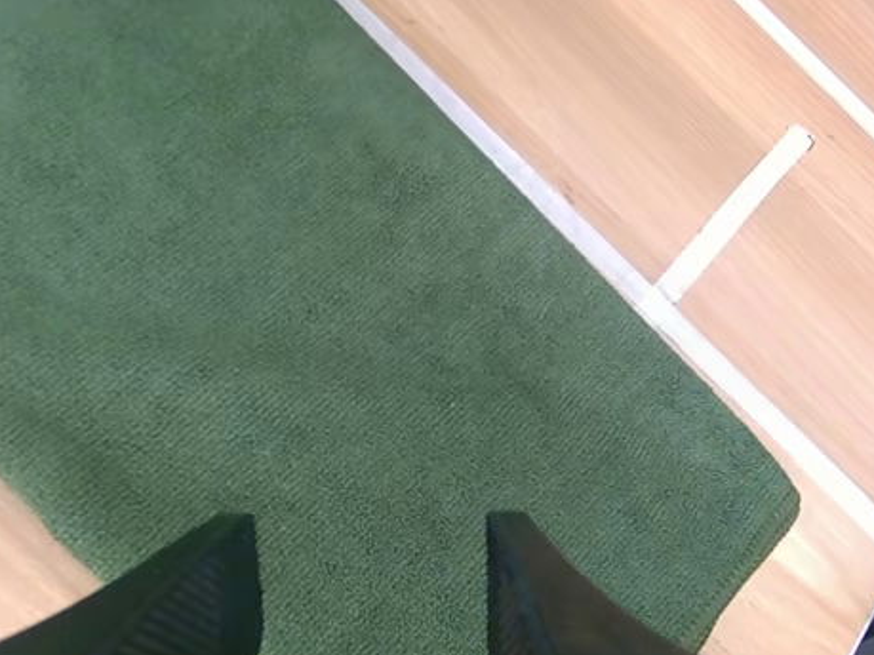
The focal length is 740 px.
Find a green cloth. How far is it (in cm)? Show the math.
Pixel: (164, 238)
Edges: (42, 516), (445, 119)
Apparent size = sqrt((445 - 42)**2 + (516 - 119)**2) = 566 px
Real size ~ 19.7 cm
Distance = focal length * real size / apparent size = 740 * 19.7 / 566 = 25.8 cm
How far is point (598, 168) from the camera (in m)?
0.305
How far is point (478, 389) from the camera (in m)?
0.265
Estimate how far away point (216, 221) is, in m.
0.254
